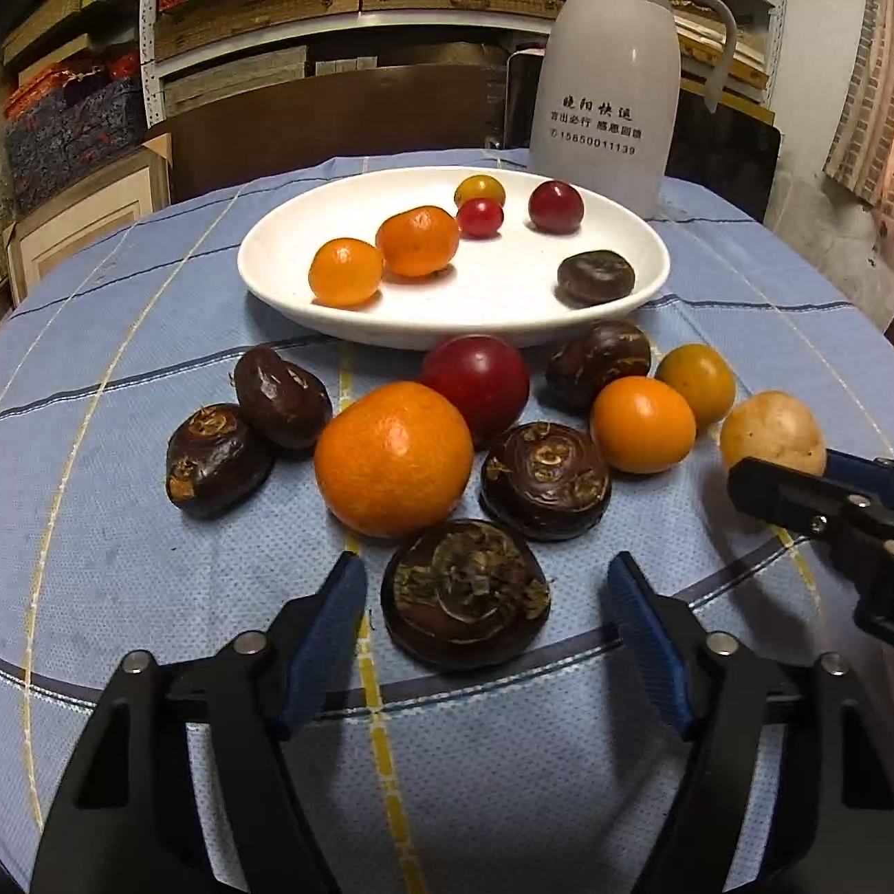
After a horizontal flip of the image, would the dark wrinkled fruit near x=465, y=597 sit on the right side of the white thermos jug near x=626, y=131?
=> yes
After applying np.flipud to the image, which would appear lower, the dark wrinkled fruit near x=465, y=597 or the white thermos jug near x=626, y=131?
=> the white thermos jug
In a top-to-bottom list of what's in the photo, would the white thermos jug near x=626, y=131 be placed after the dark wrinkled fruit near x=465, y=597?
=> no
In the camera image, is it false that the white thermos jug near x=626, y=131 isn't on the orange near x=393, y=457's right?
=> yes
If the two were slid sideways, each keeping its distance from the camera, until they overlapped in the picture, which of the dark wrinkled fruit near x=465, y=597 or the white thermos jug near x=626, y=131 would be on top?
=> the dark wrinkled fruit
